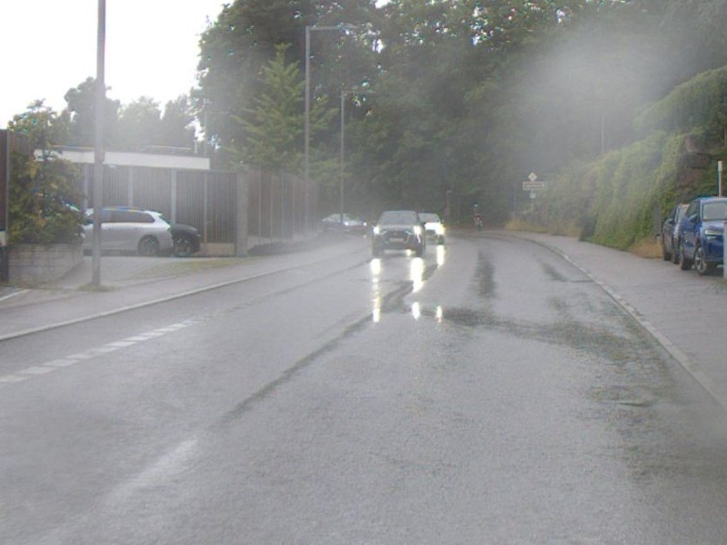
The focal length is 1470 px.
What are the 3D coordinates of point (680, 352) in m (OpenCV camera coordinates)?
(3.51, 0.85, 16.10)

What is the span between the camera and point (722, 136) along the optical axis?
148 feet

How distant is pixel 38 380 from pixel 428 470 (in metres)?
5.43

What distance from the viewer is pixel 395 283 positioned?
5194 cm

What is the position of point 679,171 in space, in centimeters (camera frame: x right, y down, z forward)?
(986, -301, 4523)

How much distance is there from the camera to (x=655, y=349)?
1702 centimetres

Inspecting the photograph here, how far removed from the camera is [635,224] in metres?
49.0

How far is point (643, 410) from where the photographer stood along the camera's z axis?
11.9 m

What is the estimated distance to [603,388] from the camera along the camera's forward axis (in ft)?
43.5

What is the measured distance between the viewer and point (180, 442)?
10011 millimetres

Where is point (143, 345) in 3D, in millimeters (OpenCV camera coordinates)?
(-2451, 773, 16620)

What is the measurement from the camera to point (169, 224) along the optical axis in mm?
46439

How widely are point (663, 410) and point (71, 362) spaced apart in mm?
6008

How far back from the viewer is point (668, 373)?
14.4 meters
